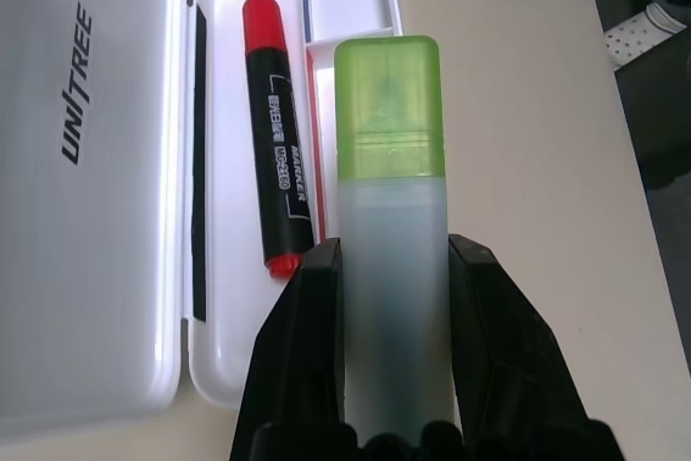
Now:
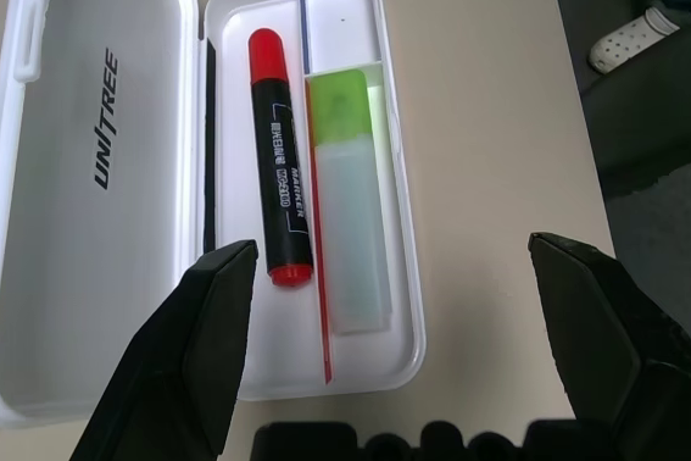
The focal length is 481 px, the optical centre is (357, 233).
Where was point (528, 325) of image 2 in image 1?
[559, 323]
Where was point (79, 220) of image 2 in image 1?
[41, 197]
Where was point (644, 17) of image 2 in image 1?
[644, 13]
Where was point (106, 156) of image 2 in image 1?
[77, 126]
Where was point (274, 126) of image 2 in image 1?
[272, 99]
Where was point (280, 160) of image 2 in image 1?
[279, 137]
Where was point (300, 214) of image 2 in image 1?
[301, 197]
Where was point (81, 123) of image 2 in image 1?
[46, 87]
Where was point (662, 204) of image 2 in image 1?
[662, 201]
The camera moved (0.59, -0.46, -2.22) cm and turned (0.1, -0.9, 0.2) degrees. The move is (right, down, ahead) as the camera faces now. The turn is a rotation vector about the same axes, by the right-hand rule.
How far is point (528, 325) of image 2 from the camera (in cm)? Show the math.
Match in image 1: (559, 323)
Lens distortion: small
With the camera's turn undone = (559, 323) rotated by (-0.1, 0.9, -0.2) degrees = (568, 324)
Parallax in x = 568 - 528 = 40 px
Pixels from centre = 568 - 357 = 211 px
Depth = (focal length * move right - pixels from centre * move ahead) / parallax = (481 * 0.59 - 211 * (-2.22)) / 40 = (283.79 - (-468.42)) / 40 = 752.21 / 40 = 18.8 cm
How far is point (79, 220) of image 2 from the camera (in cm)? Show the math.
Match in image 1: (41, 197)
Lens distortion: small
With the camera's turn undone = (41, 197) rotated by (-0.1, 0.9, -0.2) degrees = (52, 199)
Parallax in x = 52 - 79 = -27 px
Pixels from centre = 52 - 357 = -305 px
Depth = (focal length * move right - pixels from centre * move ahead) / parallax = (481 * 0.59 - (-305) * (-2.22)) / (-27) = (283.79 - 677.1) / (-27) = -393.31 / (-27) = 14.6 cm
